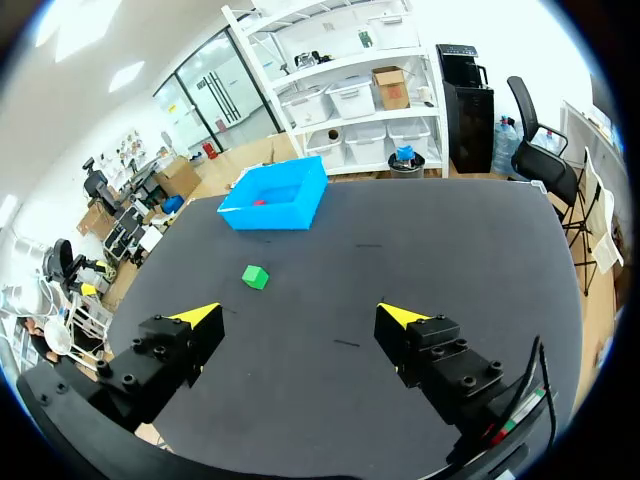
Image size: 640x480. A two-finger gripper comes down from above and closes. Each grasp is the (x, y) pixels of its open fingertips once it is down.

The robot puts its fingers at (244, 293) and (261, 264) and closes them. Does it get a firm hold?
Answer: Yes

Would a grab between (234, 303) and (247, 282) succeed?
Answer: No

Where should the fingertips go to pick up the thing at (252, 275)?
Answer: [[252, 290], [265, 269]]

